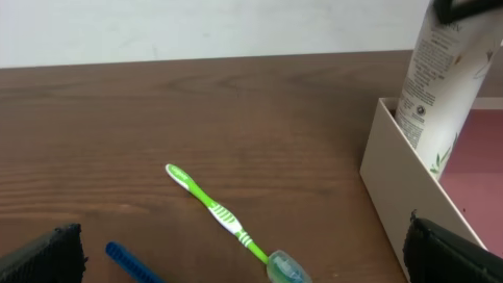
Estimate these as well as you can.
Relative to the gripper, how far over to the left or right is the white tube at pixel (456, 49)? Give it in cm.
14.7 cm right
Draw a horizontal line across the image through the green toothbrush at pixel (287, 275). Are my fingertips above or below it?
Above
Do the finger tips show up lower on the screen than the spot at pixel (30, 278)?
No
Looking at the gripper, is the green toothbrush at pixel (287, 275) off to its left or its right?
Right
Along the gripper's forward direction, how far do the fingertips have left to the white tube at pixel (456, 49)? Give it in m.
Approx. 0.153 m
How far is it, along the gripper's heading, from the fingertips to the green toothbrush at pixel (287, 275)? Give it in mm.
Approx. 94 mm
